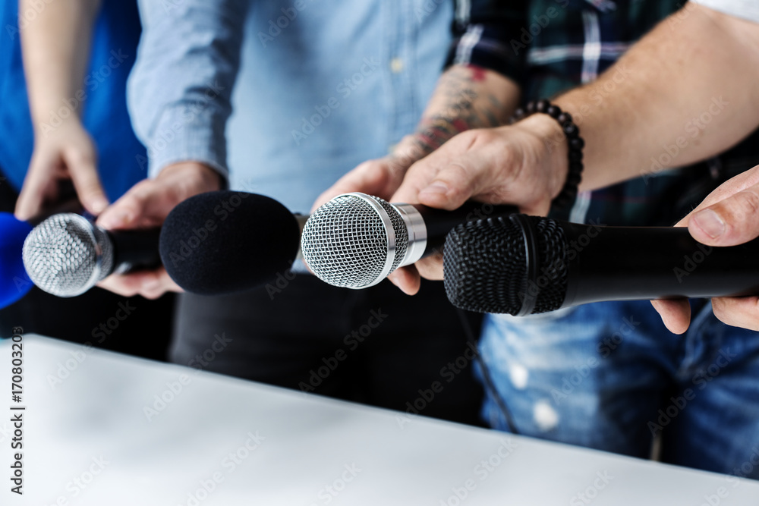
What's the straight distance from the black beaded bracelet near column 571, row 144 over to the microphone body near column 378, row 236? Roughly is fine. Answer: ~19 cm.
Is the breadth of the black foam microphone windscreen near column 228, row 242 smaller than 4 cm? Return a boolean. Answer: False
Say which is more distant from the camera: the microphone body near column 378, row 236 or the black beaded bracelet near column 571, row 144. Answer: The black beaded bracelet.
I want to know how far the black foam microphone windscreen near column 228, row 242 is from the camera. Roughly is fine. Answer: ~36 cm.
